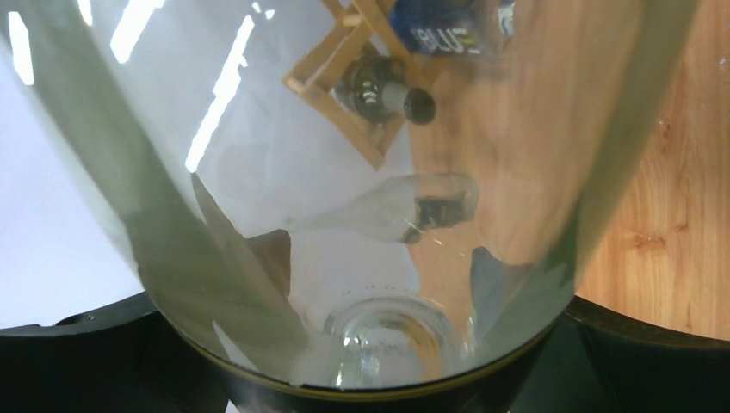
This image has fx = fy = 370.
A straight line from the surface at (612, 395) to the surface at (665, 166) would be 29 centimetres long.
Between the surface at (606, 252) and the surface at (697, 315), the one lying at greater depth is the surface at (606, 252).
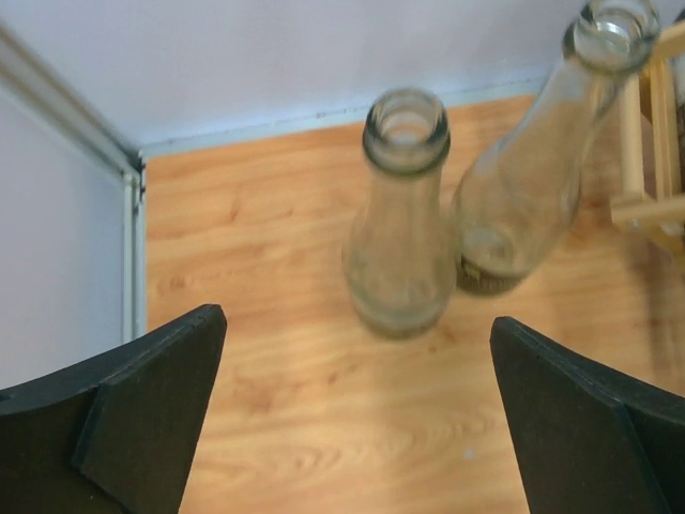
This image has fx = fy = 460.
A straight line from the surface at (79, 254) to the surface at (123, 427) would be 42 centimetres long.
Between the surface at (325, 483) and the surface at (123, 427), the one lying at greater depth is the surface at (325, 483).
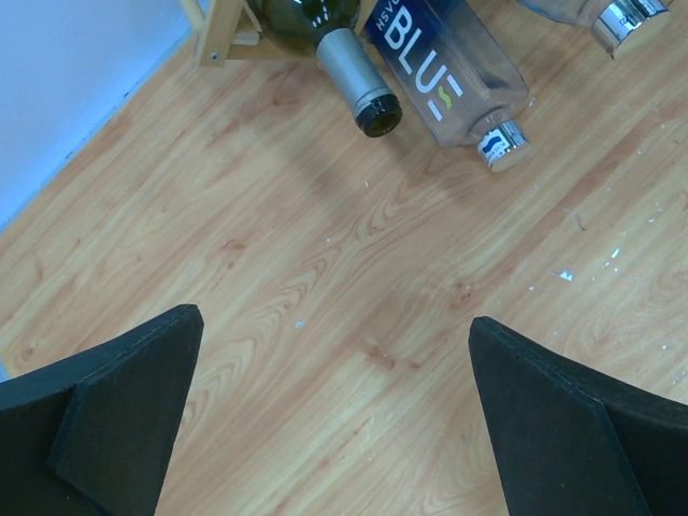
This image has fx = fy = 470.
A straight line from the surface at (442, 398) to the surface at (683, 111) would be 31 centimetres long.
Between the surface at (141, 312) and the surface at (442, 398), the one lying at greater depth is the surface at (141, 312).
